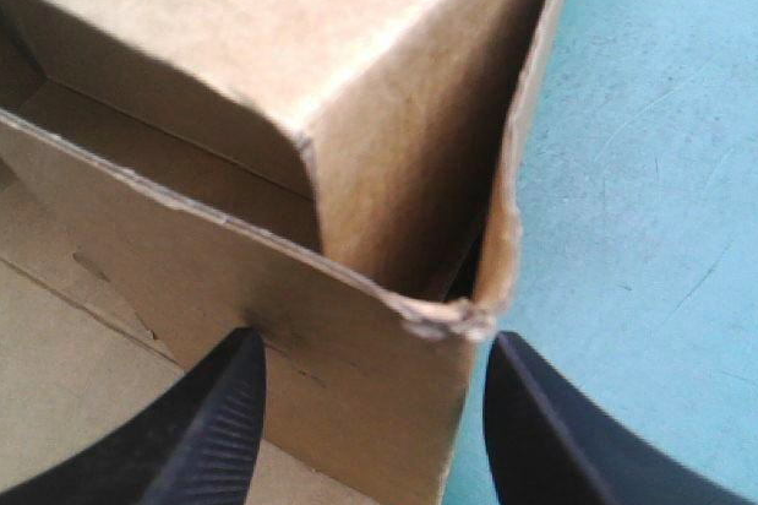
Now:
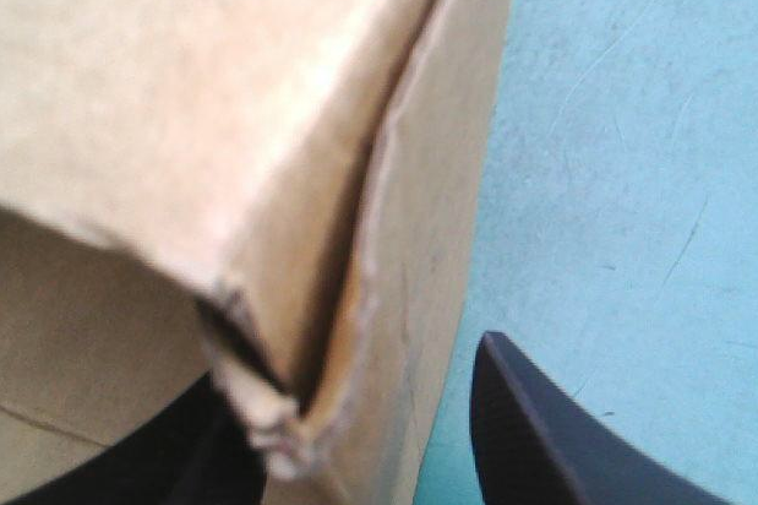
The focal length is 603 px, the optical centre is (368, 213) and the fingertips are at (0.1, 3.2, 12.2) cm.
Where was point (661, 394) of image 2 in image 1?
[654, 406]
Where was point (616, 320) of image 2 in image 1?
[623, 334]
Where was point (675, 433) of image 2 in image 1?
[661, 442]
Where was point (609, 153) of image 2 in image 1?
[645, 188]
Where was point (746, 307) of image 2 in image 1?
[746, 344]
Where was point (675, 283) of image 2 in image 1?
[684, 312]
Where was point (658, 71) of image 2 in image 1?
[704, 123]
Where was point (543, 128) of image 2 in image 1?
[587, 156]
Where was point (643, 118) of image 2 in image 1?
[683, 162]
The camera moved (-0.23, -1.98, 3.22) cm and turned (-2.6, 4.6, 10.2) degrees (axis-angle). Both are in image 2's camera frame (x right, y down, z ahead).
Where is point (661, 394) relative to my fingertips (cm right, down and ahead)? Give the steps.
Match in image 1: (654, 406)
Lens distortion: small
With the camera's turn undone = (654, 406) rotated by (2.6, -4.6, -10.2) degrees = (620, 323)
Parallax in y = 323 - 394 = -71 px
Pixels from centre = 323 - 213 = 110 px
Depth = (focal length * move down - pixels from centre * move ahead) / parallax = (603 * (-1.98) - 110 * 3.22) / (-71) = (-1193.94 - 354.2) / (-71) = -1548.14 / (-71) = 21.8 cm
Right of the camera ≈ 10.4 cm
Down from the camera ≈ 6.4 cm
From the fingertips = (right, down, depth) - fingertips = (10.4, 6.4, 21.8) - (0.1, 3.2, 12.2) = (10.3, 3.2, 9.6) cm
Between the fingers? no
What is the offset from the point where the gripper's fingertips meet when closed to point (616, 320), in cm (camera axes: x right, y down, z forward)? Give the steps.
Match in image 1: (623, 334)
Lens distortion: small
With the camera's turn undone = (623, 334) rotated by (2.6, -4.6, -10.2) degrees = (581, 262)
Parallax in y = 262 - 320 = -58 px
Pixels from centre = 262 - 213 = 49 px
Depth = (focal length * move down - pixels from centre * move ahead) / parallax = (603 * (-1.98) - 49 * 3.22) / (-58) = (-1193.94 - 157.78) / (-58) = -1351.72 / (-58) = 23.3 cm
Right of the camera = (x - centre x) * depth / focal length = (616 - 368) * 23.3 / 603 = 9.6 cm
Down from the camera = (y - centre y) * depth / focal length = (320 - 213) * 23.3 / 603 = 4.1 cm
From the fingertips = (right, down, depth) - fingertips = (9.6, 4.1, 23.3) - (0.1, 3.2, 12.2) = (9.5, 0.9, 11.1) cm
Between the fingers? no
